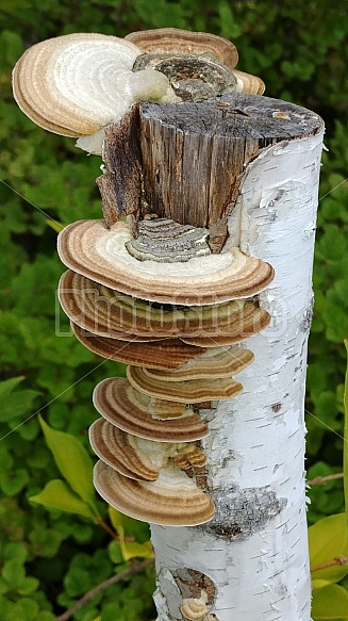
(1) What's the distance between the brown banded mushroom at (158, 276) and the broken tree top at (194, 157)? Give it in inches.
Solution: approx 3.0in
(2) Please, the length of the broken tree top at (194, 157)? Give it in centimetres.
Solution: close to 12.8cm
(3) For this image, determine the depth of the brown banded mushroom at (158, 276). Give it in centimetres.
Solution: Looks like 51.8cm.
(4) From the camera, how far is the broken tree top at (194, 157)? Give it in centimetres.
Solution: It's 54.5cm away.
